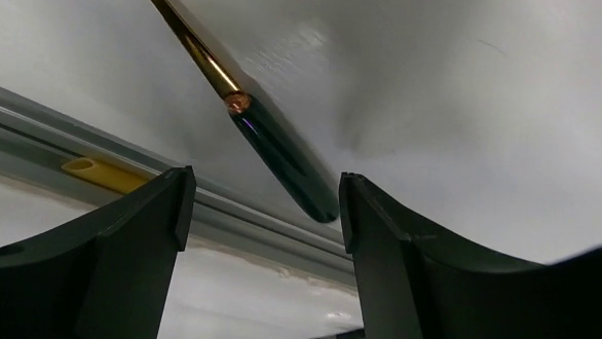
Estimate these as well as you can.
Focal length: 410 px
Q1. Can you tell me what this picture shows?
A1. A slender utensil with a shiny gold shaft and a dark green handle lies on a pale surface, beside a grey ledge with a yellow piece on it, with two black gripper fingers in the foreground.

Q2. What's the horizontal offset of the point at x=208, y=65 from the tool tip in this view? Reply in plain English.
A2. Measured sideways from the fingers, the position of the point at x=208, y=65 is 0.015 meters to the left.

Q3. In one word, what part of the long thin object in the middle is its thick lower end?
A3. Handle

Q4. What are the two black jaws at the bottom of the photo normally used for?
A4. Gripping and picking up objects

